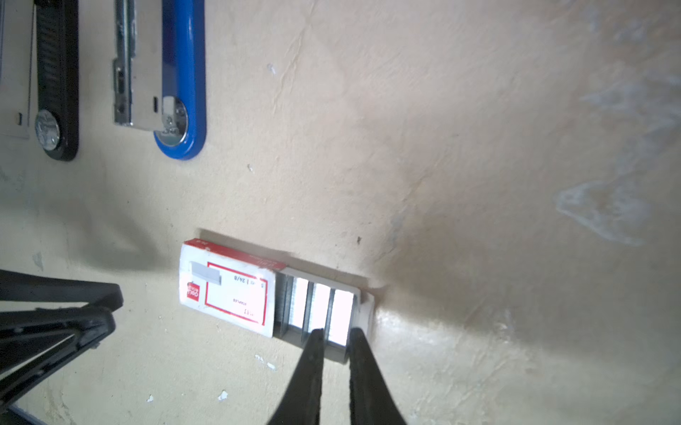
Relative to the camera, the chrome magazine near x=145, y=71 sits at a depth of 0.126 metres.
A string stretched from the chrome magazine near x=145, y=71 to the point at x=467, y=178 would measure 0.170 metres.
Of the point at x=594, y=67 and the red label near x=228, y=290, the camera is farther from the red label near x=228, y=290.
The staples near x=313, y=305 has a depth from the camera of 0.139 metres.
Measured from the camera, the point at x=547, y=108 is 0.097 metres away.
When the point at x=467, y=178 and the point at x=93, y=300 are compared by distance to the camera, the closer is the point at x=467, y=178.
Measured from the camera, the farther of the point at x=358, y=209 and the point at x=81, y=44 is the point at x=81, y=44.
